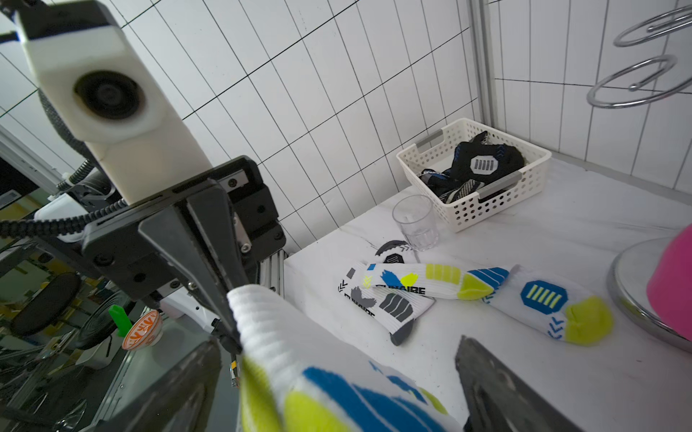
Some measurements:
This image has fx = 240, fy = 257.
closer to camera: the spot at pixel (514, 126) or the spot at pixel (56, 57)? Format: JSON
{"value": "spot at pixel (56, 57)"}

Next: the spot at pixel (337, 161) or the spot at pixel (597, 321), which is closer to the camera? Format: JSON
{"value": "spot at pixel (597, 321)"}

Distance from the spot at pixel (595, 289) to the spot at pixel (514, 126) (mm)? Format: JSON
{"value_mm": 459}

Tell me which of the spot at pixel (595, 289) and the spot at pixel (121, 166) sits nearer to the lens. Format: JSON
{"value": "spot at pixel (121, 166)"}

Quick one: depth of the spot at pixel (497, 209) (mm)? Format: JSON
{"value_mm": 493}

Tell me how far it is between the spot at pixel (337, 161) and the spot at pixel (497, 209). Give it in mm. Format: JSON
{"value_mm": 405}

